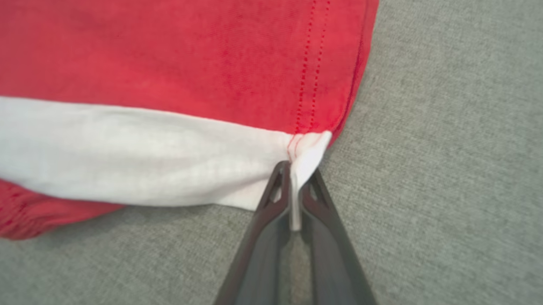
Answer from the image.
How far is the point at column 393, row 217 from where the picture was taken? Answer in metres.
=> 0.093 metres
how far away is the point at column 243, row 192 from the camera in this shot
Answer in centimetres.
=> 10.1 centimetres
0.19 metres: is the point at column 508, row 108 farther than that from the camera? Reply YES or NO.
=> NO
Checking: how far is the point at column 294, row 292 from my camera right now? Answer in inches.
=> 3.4 inches
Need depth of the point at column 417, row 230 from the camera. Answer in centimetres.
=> 9.0 centimetres
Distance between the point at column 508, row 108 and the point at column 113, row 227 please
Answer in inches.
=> 6.7 inches
